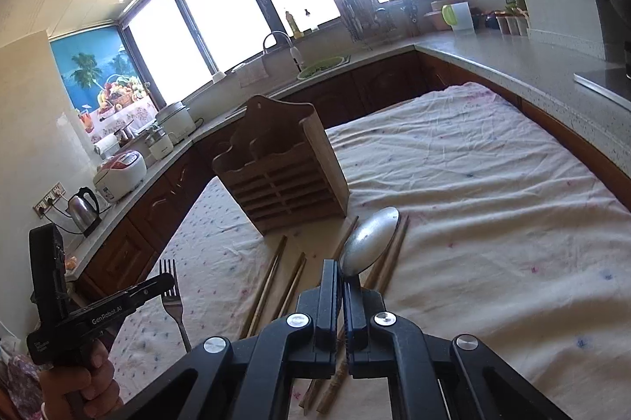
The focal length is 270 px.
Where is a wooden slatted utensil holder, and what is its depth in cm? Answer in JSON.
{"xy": [280, 169], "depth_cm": 32.6}
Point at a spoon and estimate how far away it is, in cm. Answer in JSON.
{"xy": [372, 236], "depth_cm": 10.8}
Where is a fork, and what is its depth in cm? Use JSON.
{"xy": [172, 302], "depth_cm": 22.1}
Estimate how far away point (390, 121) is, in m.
0.547
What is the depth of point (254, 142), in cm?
31.9
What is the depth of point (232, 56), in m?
1.877
